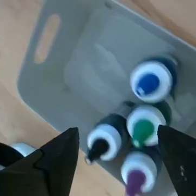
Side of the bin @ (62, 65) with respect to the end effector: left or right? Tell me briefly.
The bin @ (62, 65) is positioned to the gripper's left.
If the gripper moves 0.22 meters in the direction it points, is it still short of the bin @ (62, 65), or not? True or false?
False.
